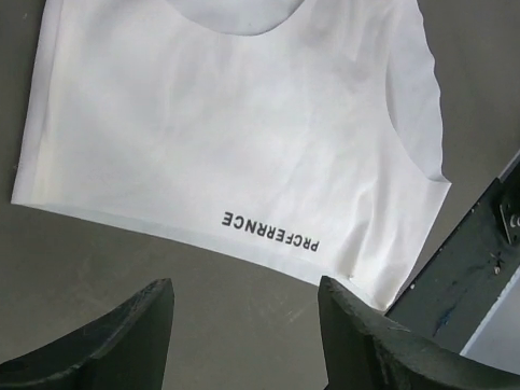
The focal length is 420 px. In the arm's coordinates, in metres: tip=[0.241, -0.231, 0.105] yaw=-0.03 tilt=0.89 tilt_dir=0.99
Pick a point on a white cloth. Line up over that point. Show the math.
White cloth: pixel (277, 148)
Where the gripper would land: (153, 250)
Offset right in the picture ≈ 0.080 m
Offset up in the picture ≈ 0.056 m
Picture right, in the arm's axes = (cos(yaw), sin(yaw)) = (cos(-0.03), sin(-0.03)) = (1.000, -0.030)
Picture up, in the arm's axes = (-sin(yaw), cos(yaw)) = (0.030, 1.000)
Move = offset right × picture right + offset up × picture up = 0.080 × (1.000, -0.030) + 0.056 × (0.030, 1.000) = (0.082, 0.054) m
Target = tip + move = (0.241, -0.231) + (0.082, 0.054) = (0.323, -0.177) m
Length of the move = √(0.082² + 0.054²) = 0.098 m
Already lined up (within 0.02 m)? 0.098 ≥ 0.02, so no
